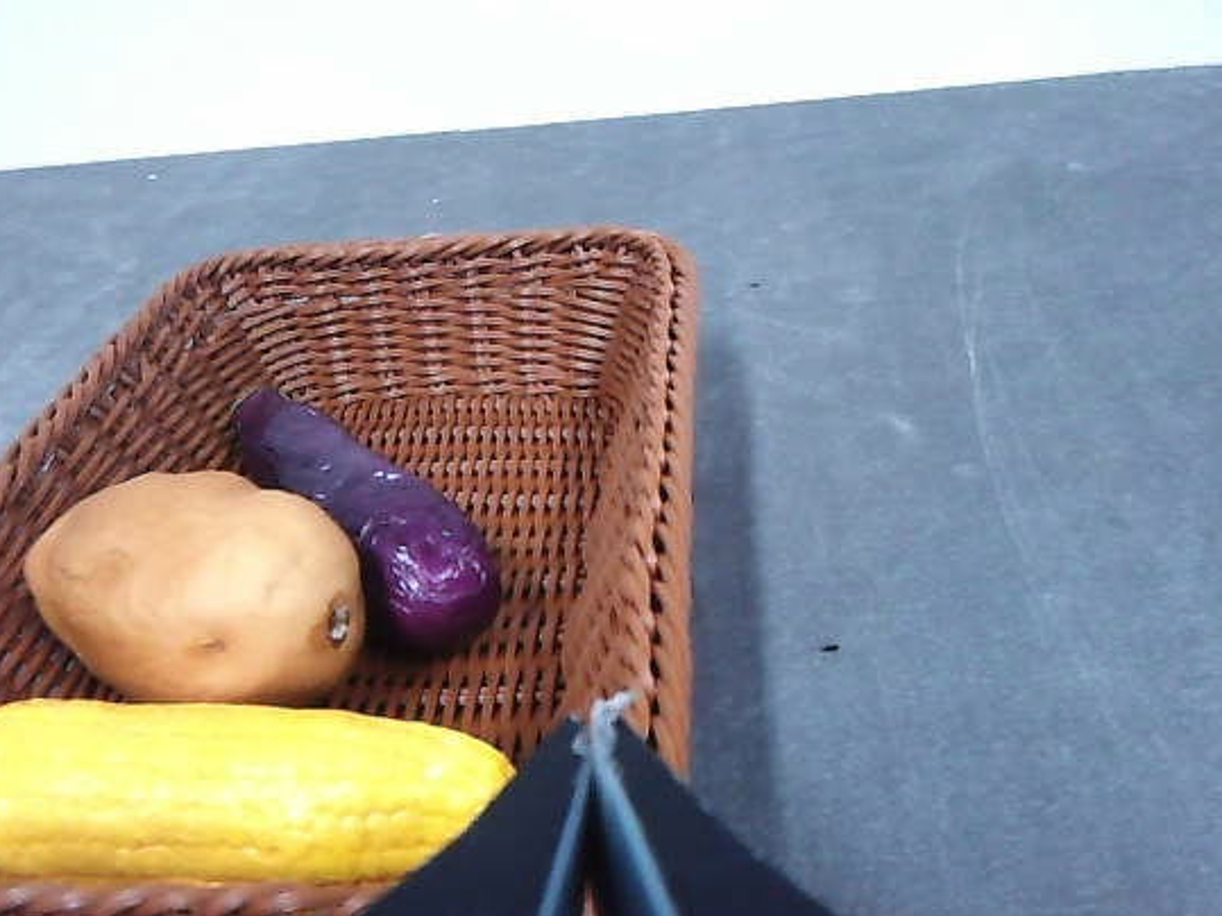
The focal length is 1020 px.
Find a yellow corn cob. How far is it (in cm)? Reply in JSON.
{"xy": [51, 787], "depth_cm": 20.5}
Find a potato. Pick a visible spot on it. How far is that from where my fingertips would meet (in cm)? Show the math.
Where the fingertips would meet: at (604, 738), depth ~ 13.4 cm
Potato: at (196, 588), depth ~ 22.6 cm
Ahead = object depth - fingertip depth = 22.6 - 13.4 = 9.2 cm
Right of the fingertips ~ -9.0 cm
Down from the fingertips ~ -1.5 cm
Straight-line distance = sqrt(ahead**2 + right**2 + down**2) = sqrt(9.2**2 + (-9.0)**2 + (-1.5)**2) = 13.0 cm
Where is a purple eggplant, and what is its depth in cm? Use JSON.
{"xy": [434, 583], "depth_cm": 25.7}
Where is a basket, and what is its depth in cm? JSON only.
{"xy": [513, 363], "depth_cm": 38.8}
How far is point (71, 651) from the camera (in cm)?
25.0
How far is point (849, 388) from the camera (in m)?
0.40
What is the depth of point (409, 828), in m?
0.20
